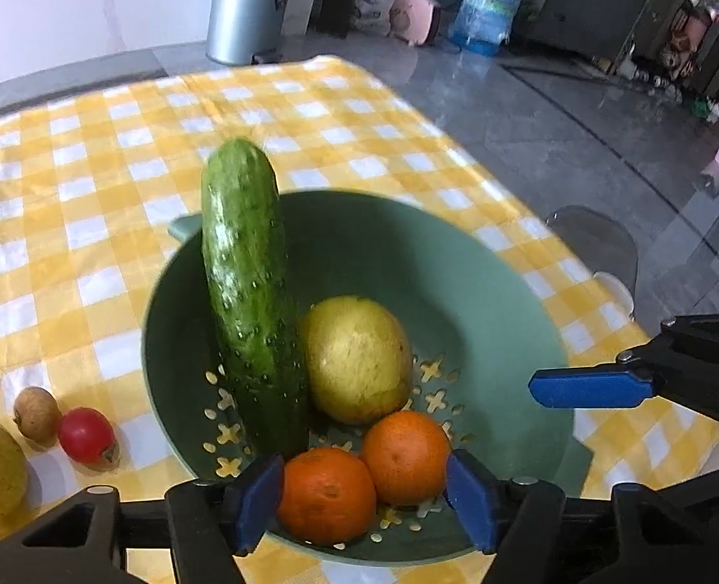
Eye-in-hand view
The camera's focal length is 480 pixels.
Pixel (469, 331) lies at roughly 11in from the camera.
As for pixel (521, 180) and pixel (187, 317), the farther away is pixel (521, 180).
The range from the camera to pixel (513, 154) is 59in.
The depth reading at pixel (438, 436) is 9in.
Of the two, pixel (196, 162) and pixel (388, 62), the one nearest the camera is pixel (196, 162).
